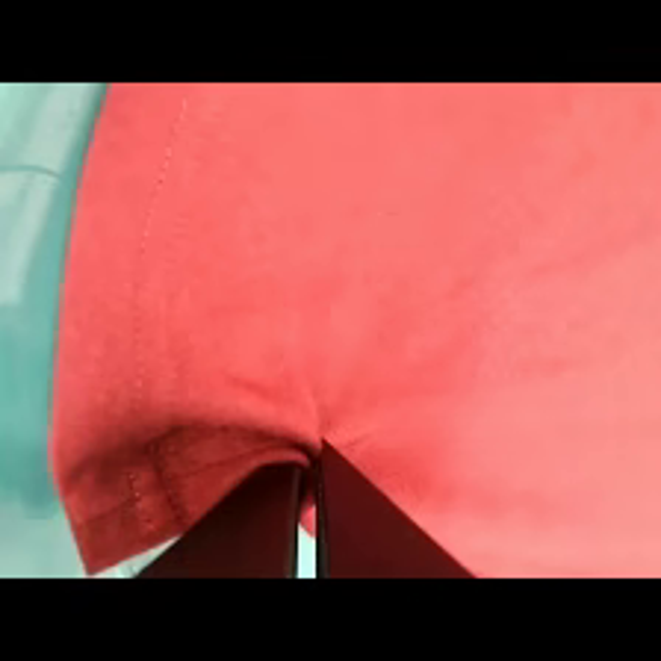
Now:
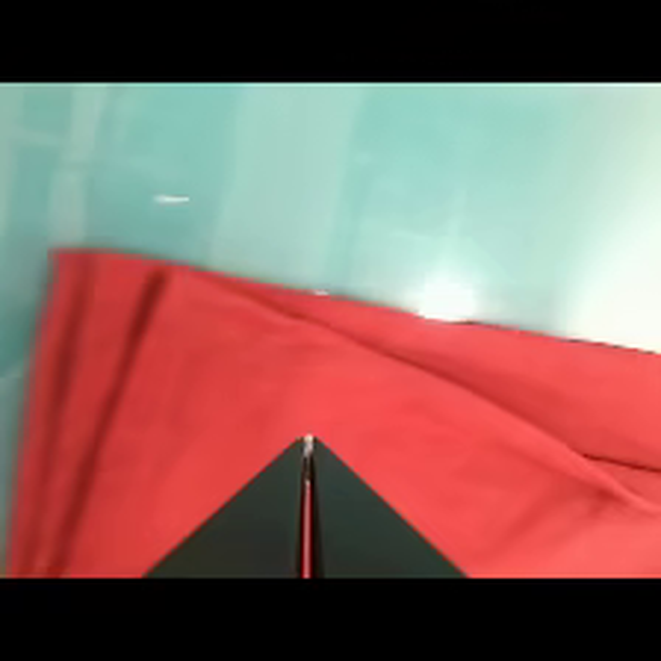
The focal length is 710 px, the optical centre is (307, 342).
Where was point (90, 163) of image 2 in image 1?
out of view
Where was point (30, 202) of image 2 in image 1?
out of view
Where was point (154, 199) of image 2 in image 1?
out of view
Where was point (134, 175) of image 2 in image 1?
out of view
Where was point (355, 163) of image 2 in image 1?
out of view
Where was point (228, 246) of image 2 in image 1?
out of view
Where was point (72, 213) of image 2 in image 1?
out of view
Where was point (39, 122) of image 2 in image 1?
out of view
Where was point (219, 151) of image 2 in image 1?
out of view
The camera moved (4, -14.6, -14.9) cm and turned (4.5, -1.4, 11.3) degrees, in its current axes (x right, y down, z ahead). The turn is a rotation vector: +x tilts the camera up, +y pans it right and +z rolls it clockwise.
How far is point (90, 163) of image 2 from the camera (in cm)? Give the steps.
Match in image 1: out of view, so can't triangulate
Estimated depth ≈ 25.5 cm
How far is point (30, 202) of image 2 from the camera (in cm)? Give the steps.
Match in image 1: out of view, so can't triangulate
Estimated depth ≈ 24.8 cm
